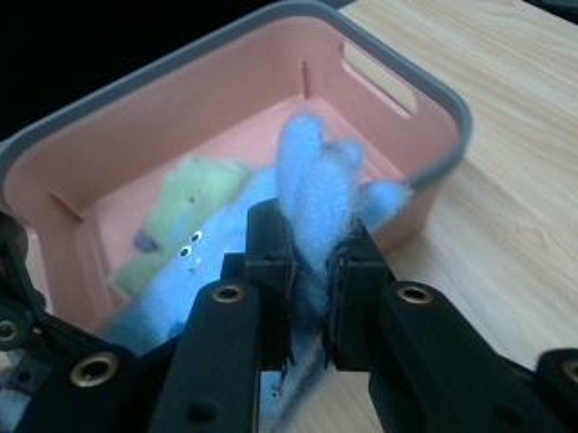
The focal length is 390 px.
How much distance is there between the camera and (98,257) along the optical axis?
0.300 metres

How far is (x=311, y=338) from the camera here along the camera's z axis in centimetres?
8.9

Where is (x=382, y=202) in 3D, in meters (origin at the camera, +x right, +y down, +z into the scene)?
(0.028, -0.004, 0.123)

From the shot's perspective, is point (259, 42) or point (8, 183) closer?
point (8, 183)

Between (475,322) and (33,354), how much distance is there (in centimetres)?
23.2

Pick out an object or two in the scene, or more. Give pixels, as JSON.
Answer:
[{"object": "green plush toy", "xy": [185, 208]}, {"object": "blue toy", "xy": [320, 181]}]

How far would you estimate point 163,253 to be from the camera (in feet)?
0.927

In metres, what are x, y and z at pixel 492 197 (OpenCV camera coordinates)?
(0.142, -0.013, 0.286)

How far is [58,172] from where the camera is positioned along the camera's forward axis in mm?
292

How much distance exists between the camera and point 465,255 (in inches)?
10.48

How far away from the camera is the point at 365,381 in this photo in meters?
0.232

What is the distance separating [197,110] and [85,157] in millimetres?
97

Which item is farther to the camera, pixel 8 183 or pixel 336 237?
pixel 8 183

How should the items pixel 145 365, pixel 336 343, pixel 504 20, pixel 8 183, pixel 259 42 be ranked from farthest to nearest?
pixel 504 20 > pixel 259 42 > pixel 8 183 > pixel 336 343 > pixel 145 365

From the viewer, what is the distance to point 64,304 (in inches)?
9.61

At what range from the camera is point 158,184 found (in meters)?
0.331

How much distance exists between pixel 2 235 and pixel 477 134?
1.060ft

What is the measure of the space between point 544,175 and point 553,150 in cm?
2.6
